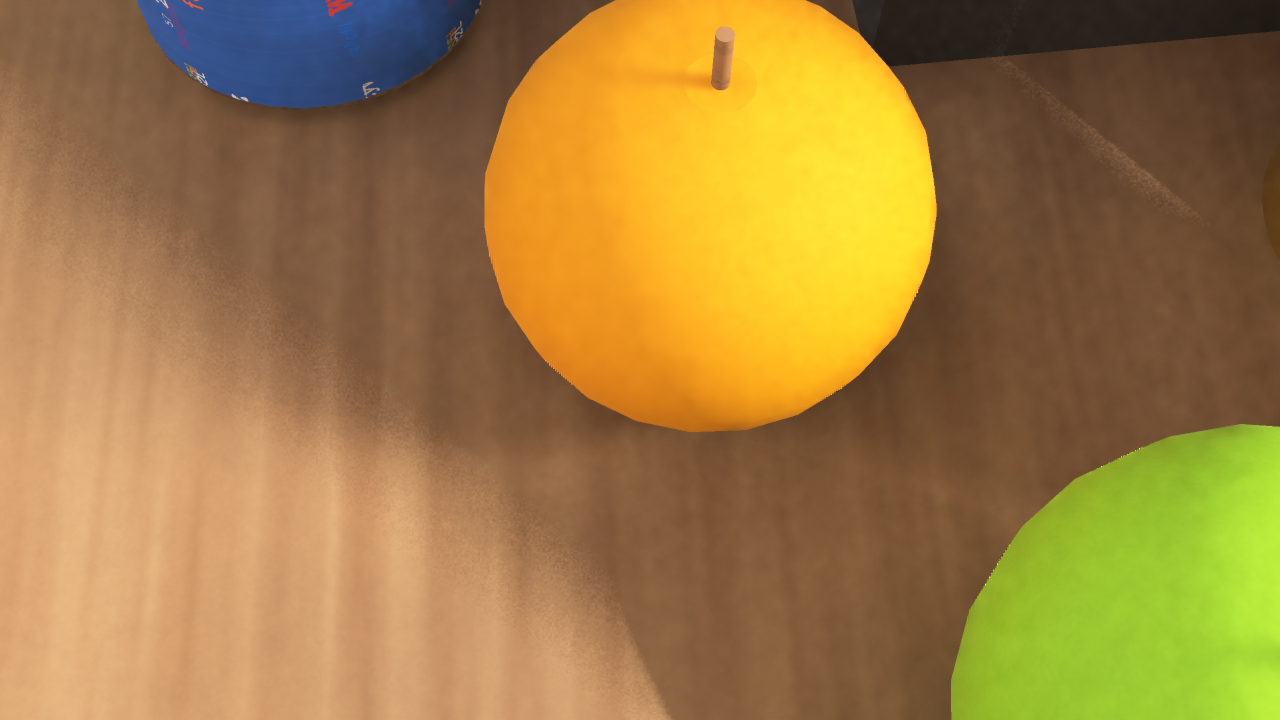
Q1. distance camera the point at (528, 703)
(A) 107 millimeters
(B) 52 millimeters
(C) 223 millimeters
(D) 465 millimeters
A1. (C)

Q2. I wonder if the point at (800, 187) is further away from the camera than the point at (963, 604).
(A) Yes
(B) No
A2. (B)

Q3. Camera distance of the point at (1220, 531)?
(A) 290 millimeters
(B) 507 millimeters
(C) 888 millimeters
(D) 166 millimeters
A3. (D)

Q4. Tell me which of the point at (794, 673) and the point at (1219, 690) is more distant from the lens.
(A) the point at (1219, 690)
(B) the point at (794, 673)
A4. (B)

Q5. Give me the range from the camera to the point at (1245, 711).
(A) 154 millimeters
(B) 79 millimeters
(C) 56 millimeters
(D) 110 millimeters
A5. (A)

Q6. What is the Euclidean distance between the point at (794, 673) and the point at (963, 604)?
(A) 88 millimeters
(B) 17 millimeters
(C) 29 millimeters
(D) 51 millimeters
A6. (C)

